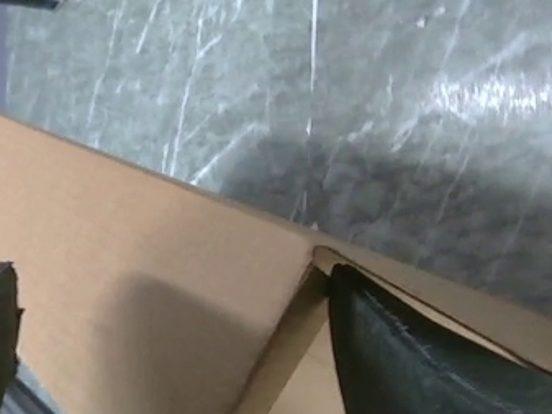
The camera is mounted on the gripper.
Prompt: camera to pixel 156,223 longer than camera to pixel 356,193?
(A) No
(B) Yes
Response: A

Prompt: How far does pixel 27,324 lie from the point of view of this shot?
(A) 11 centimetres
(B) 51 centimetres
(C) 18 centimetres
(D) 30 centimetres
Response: C

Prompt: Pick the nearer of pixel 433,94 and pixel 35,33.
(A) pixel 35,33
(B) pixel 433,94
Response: B

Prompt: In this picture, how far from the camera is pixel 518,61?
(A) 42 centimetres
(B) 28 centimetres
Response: B

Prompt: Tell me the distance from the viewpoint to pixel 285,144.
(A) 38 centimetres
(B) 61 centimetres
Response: A

